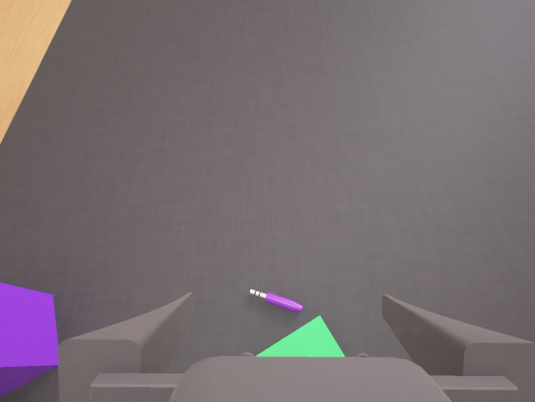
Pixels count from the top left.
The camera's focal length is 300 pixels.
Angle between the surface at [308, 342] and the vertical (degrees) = 90
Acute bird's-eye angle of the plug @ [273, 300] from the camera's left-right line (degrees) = 20
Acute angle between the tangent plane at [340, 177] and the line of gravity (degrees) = 90
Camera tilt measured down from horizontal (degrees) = 61
